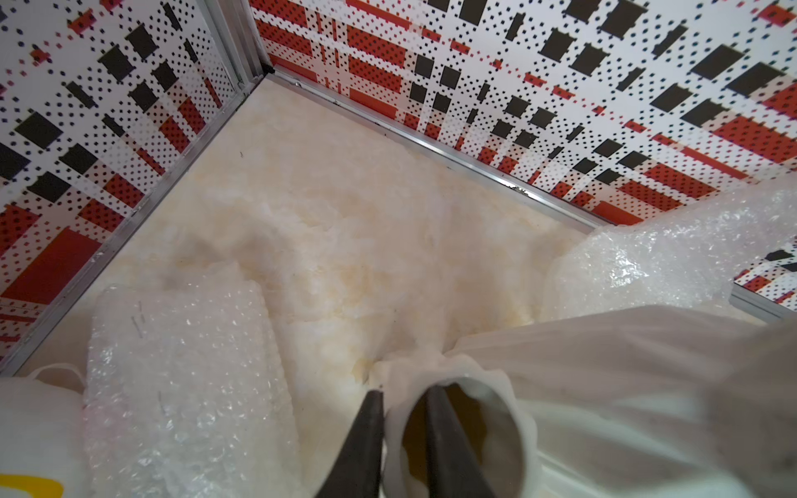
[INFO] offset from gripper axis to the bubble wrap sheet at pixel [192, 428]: Left 5 inches; down 3 inches
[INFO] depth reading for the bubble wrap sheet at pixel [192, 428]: 6 inches
